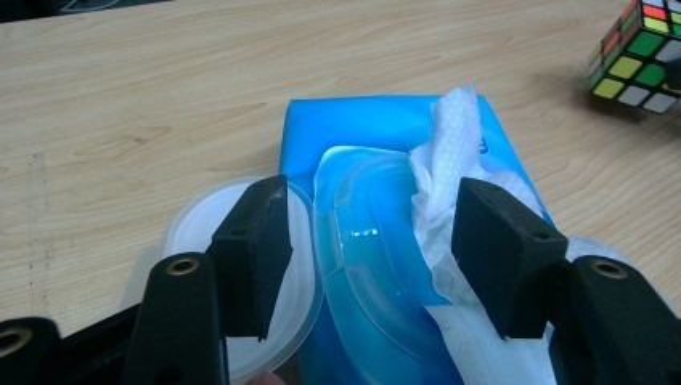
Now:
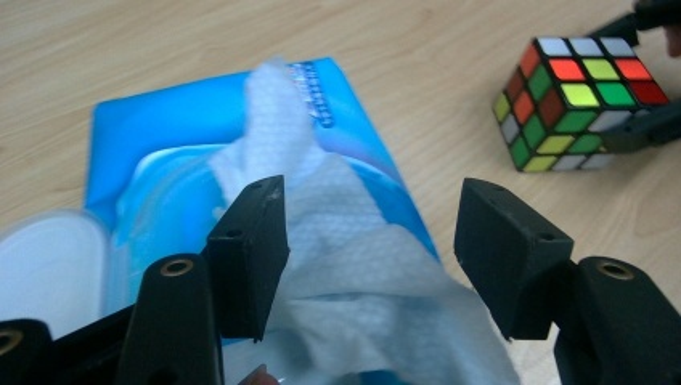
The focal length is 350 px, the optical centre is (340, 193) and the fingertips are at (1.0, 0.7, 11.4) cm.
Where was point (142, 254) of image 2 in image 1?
[347, 221]
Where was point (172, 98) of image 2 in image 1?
[352, 106]
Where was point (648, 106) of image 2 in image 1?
out of view
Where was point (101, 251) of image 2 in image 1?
[306, 213]
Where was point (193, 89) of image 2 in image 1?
[369, 101]
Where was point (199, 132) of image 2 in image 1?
[374, 137]
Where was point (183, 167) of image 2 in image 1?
[365, 162]
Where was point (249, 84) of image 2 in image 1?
[443, 102]
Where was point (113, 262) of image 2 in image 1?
[317, 223]
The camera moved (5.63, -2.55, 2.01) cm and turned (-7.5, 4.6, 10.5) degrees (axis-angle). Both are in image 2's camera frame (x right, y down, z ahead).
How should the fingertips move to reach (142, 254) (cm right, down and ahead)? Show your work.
Same point in image 1: (347, 221)
Lens distortion: small
Without the rotation = (347, 221) rotated by (7.5, -4.6, -10.5) degrees = (320, 176)
Disparity in x = 320 − 142 = 178 px
Pixels from centre = 320 − 340 = -20 px
Depth = (focal length × move right − pixels from centre × move ahead) ÷ disparity = (350 × 5.63 − (-20) × 2.01) ÷ 178 = (1970.5 − (-40.2)) ÷ 178 = 2010.7 ÷ 178 = 11.3 cm
Right of the camera = (x − centre x) × depth ÷ focal length = (142 − 340) × 11.3 ÷ 350 = -6.4 cm
Down from the camera = (y − centre y) × depth ÷ focal length = (254 − 193) × 11.3 ÷ 350 = 2.0 cm
Offset = (right, down, depth) − fingertips = (-6.4, 2.0, 11.3) − (1.0, 0.7, 11.4) = (-7.4, 1.3, -0.1) cm
Would closing now pinch that exact spot? no
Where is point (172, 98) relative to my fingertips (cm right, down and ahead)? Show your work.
Same point in image 1: (352, 106)
Lens distortion: small
Without the rotation = (352, 106) rotated by (7.5, -4.6, -10.5) degrees = (303, 57)
Disparity in x = 303 − 172 = 131 px
Pixels from centre = 303 − 340 = -37 px
Depth = (focal length × move right − pixels from centre × move ahead) ÷ disparity = (350 × 5.63 − (-37) × 2.01) ÷ 131 = (1970.5 − (-74.37)) ÷ 131 = 2044.87 ÷ 131 = 15.6 cm
Right of the camera = (x − centre x) × depth ÷ focal length = (172 − 340) × 15.6 ÷ 350 = -7.5 cm
Down from the camera = (y − centre y) × depth ÷ focal length = (98 − 193) × 15.6 ÷ 350 = -4.2 cm
Offset = (right, down, depth) − fingertips = (-7.5, -4.2, 15.6) − (1.0, 0.7, 11.4) = (-8.5, -4.9, 4.2) cm
Would closing now pinch that exact spot? no
